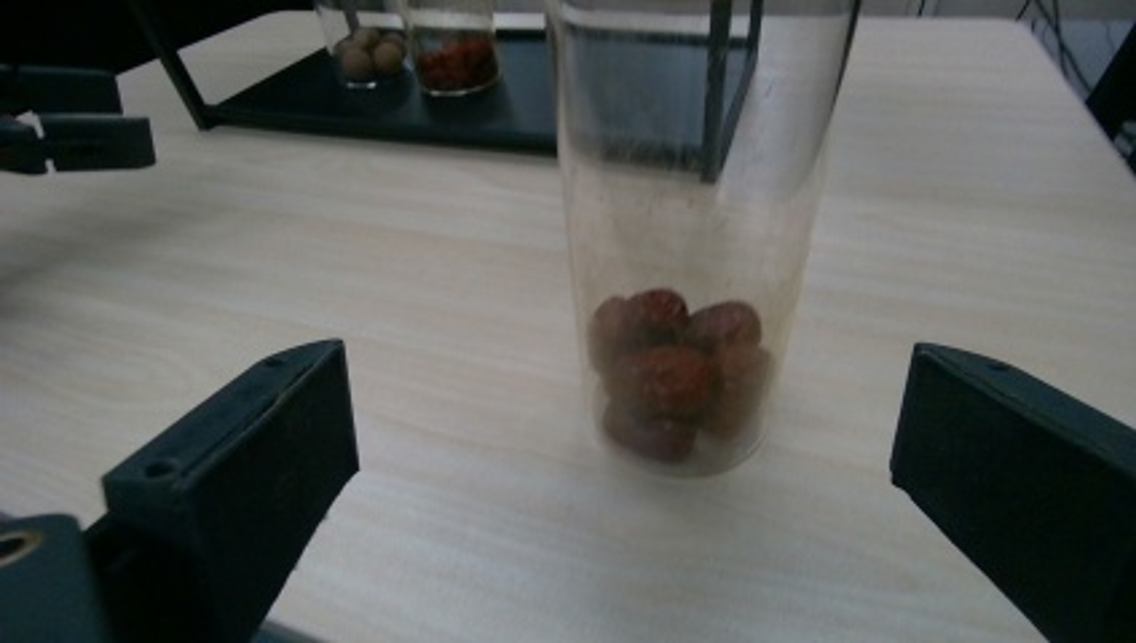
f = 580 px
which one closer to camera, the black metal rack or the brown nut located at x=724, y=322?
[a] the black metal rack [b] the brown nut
b
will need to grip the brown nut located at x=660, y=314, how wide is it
15 millimetres
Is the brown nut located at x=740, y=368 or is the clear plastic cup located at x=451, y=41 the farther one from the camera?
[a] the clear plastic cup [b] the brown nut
a
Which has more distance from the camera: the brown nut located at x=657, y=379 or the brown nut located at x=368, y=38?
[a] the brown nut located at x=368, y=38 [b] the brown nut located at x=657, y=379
a
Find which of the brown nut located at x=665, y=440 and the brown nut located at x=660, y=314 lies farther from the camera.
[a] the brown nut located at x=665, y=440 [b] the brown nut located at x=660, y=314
a
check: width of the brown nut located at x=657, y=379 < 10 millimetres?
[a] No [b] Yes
a
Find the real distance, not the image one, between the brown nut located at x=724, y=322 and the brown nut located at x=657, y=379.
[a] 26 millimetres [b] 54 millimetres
a
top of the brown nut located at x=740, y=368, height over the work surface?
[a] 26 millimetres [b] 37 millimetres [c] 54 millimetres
c
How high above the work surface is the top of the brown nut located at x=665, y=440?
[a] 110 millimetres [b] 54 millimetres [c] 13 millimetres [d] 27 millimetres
d
